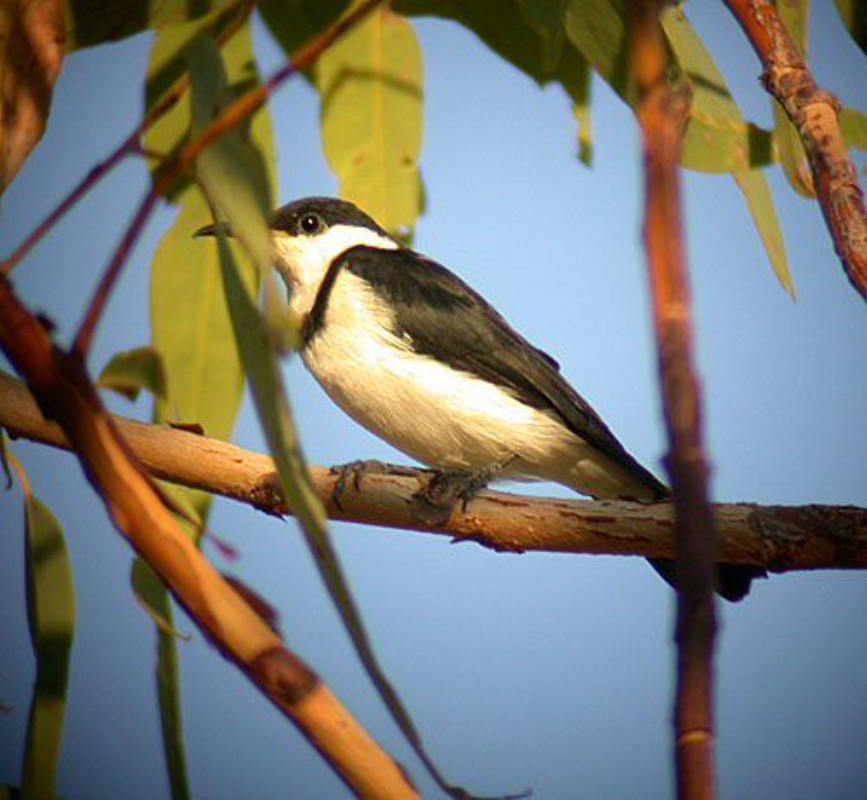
Operator: Checking: how far is the spot at pixel (645, 51) from the bird at (444, 368)? Answer in millimeters.
Robot: They're about 138mm apart.
Operator: Which lies at a shorter distance from the camera: the bird at (444, 368) or the spot at pixel (673, 301)?
Robot: It's the spot at pixel (673, 301).
Operator: From where the camera sits, does the spot at pixel (224, 603) lie nearer than the spot at pixel (198, 271)?
Robot: yes
Operator: How far does the spot at pixel (645, 51) lie from the point of view of this shot? Answer in millimeters.
Robot: Approximately 147mm.
Operator: Can you estimate how far the spot at pixel (198, 271) is from the spot at pixel (224, 603)? Answer in millimeters.
Robot: Roughly 119mm.
